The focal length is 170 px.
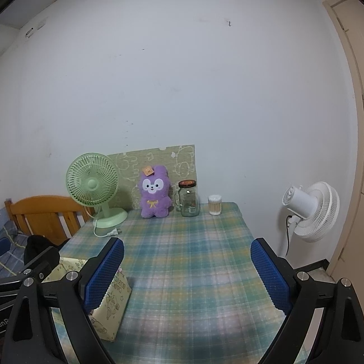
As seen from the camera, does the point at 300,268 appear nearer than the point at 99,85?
No

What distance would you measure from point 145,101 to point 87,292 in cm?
75.3

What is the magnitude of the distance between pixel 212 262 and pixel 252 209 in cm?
47.6

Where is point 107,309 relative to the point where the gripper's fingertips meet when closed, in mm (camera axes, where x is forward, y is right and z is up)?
(99, -141, -179)

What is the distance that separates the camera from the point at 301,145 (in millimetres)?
709

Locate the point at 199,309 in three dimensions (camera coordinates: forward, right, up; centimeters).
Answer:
(28.8, 3.5, -26.6)

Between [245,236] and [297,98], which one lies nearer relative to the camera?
[245,236]

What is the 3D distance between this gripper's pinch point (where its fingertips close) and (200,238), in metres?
0.446

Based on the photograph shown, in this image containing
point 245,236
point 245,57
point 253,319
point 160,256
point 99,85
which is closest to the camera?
point 253,319

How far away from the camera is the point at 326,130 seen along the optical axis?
26.44 inches

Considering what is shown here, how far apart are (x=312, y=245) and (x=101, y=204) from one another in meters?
1.317

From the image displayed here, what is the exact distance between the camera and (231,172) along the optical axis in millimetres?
764

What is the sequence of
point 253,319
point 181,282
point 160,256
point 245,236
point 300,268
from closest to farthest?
point 253,319 → point 181,282 → point 160,256 → point 245,236 → point 300,268

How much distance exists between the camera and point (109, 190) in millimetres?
626

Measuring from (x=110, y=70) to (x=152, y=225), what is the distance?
0.734 m

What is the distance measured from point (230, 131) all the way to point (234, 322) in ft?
2.273

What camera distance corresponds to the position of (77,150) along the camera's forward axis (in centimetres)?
74.9

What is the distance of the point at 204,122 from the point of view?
706 mm

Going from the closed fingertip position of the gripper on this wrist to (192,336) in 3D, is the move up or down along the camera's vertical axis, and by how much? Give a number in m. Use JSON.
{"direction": "down", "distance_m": 0.242}

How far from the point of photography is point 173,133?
725mm

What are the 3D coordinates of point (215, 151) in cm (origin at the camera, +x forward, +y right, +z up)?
(74.0, 14.6, 13.5)

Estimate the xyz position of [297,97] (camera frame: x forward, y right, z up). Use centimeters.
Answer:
(64.0, 56.4, 43.3)

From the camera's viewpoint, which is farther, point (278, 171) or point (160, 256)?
point (278, 171)

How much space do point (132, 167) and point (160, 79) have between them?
0.419 metres

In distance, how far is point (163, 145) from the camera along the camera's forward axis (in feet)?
2.429

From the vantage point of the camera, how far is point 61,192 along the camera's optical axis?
813 millimetres

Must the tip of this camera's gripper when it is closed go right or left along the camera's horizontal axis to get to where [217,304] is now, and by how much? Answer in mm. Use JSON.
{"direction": "right", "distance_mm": 70}
